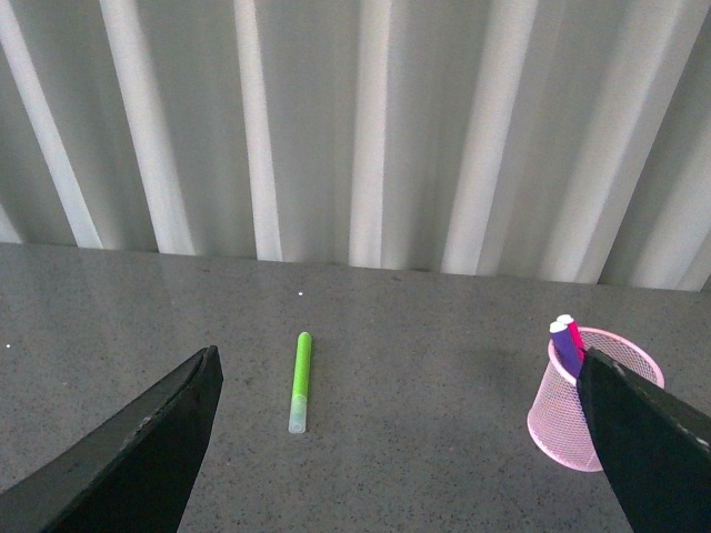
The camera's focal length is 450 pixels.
the green marker @ (300, 393) offset from gripper (L/R): 64 mm left.
fingertip plane to the green marker @ (300, 393): 248 mm.
tool-frame up/down offset to the green marker @ (300, 393): 259 mm down.
